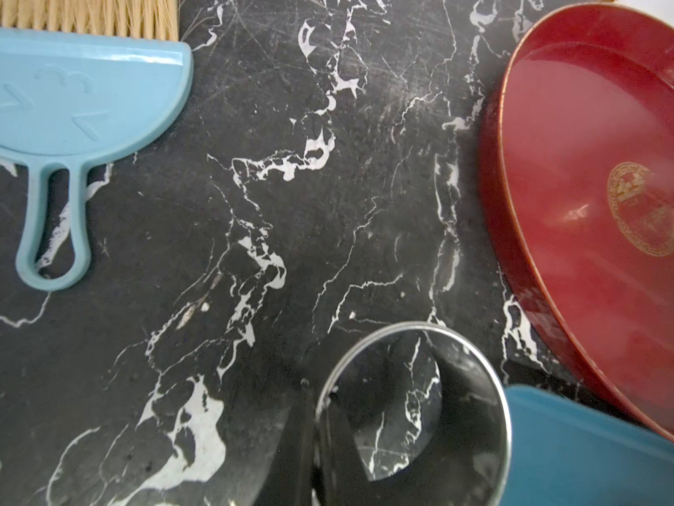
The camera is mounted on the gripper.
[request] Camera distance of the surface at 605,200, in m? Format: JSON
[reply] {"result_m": 0.22}
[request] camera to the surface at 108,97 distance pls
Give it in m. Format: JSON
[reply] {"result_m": 0.13}
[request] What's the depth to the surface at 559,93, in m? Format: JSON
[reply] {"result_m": 0.24}
